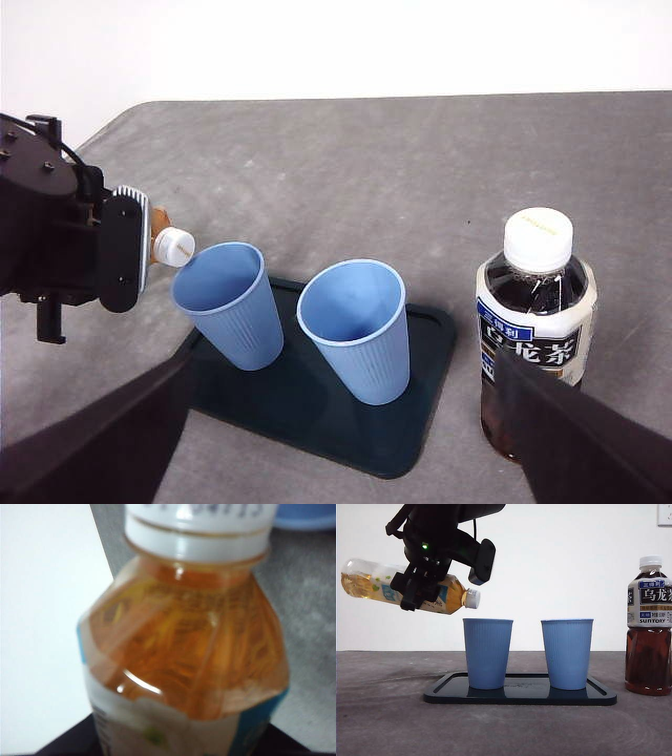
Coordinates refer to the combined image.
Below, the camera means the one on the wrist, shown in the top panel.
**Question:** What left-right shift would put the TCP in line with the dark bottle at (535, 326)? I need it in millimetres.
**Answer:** Right 94 millimetres

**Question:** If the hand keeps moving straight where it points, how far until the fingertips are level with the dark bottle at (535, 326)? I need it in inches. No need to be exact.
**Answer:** 4 inches

